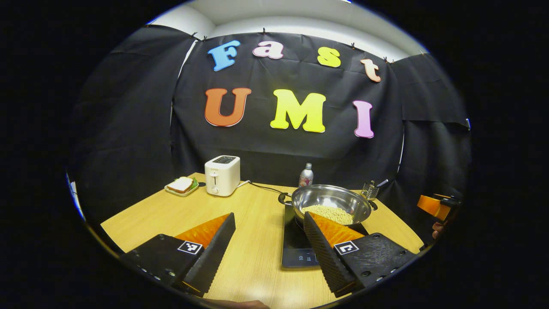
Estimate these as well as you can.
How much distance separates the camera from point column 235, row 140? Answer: 816 millimetres.
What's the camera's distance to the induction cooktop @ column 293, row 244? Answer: 269 millimetres.
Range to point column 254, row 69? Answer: 746 millimetres.
